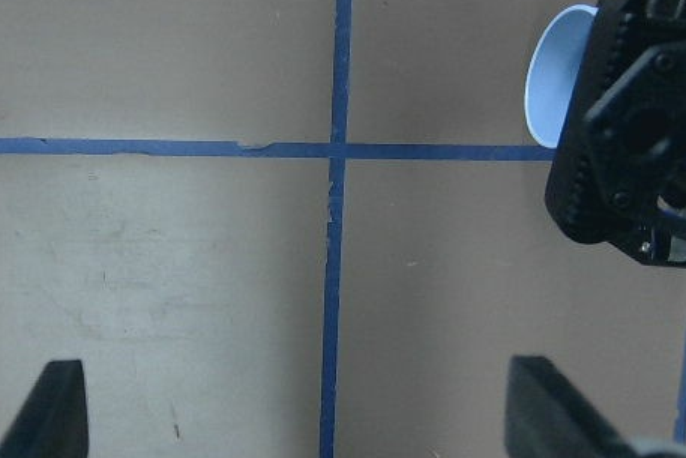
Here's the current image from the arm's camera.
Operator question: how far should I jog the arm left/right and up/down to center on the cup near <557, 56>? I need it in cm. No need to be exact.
right: 17 cm / up: 7 cm
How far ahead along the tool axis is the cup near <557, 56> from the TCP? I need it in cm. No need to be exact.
28 cm
